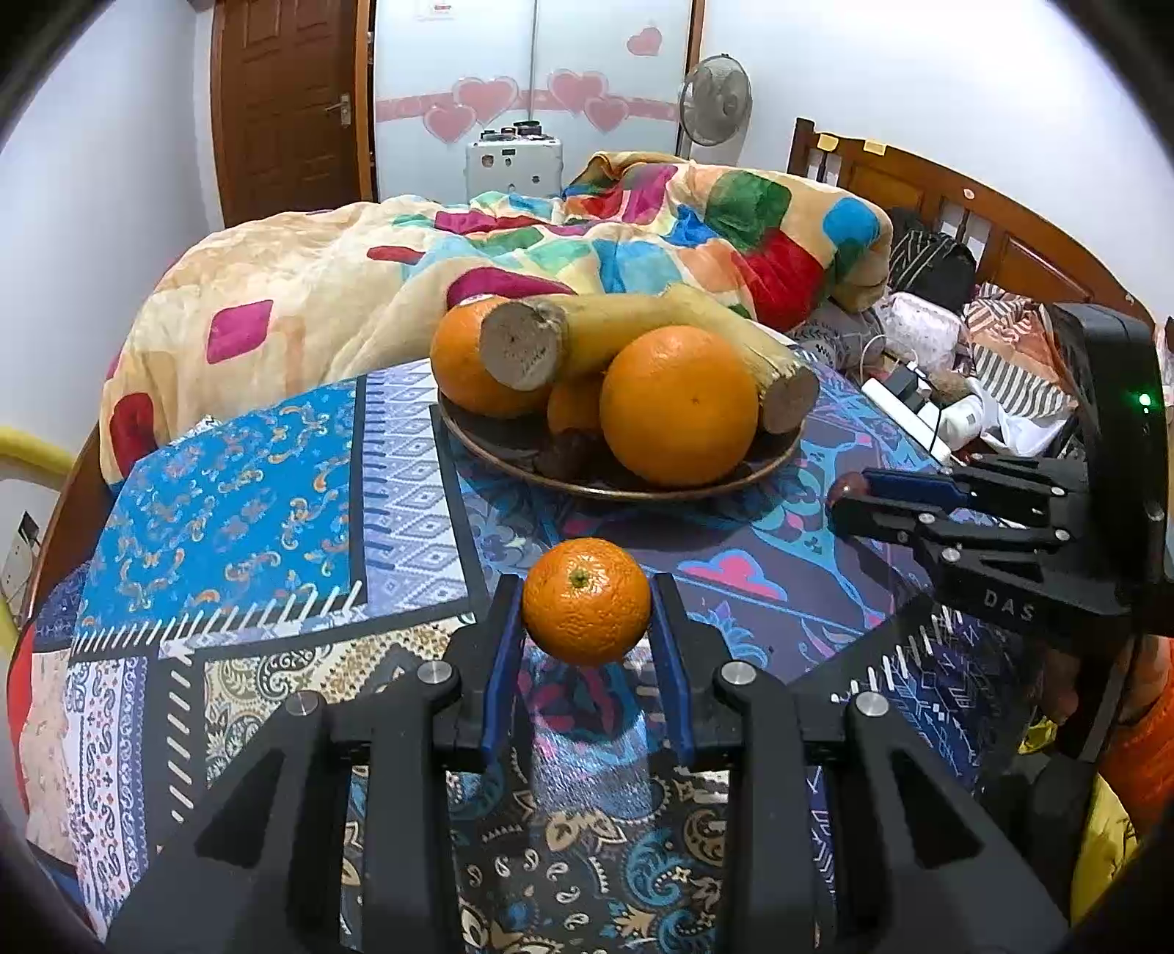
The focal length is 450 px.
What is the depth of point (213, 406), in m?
0.367
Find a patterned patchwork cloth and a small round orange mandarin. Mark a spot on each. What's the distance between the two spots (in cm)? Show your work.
Patterned patchwork cloth: pixel (241, 514), depth ≈ 17.5 cm
Small round orange mandarin: pixel (585, 599), depth ≈ 10.0 cm
Offset in the image plane ≈ 17.2 cm
Depth offset = 17.5 - 10.0 = 7.5 cm
Total distance = sqrt(offset in the image plane^2 + depth offset^2) = sqrt(17.2^2 + 7.5^2) = 18.8 cm
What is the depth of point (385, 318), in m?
0.403
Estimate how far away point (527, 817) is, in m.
0.099
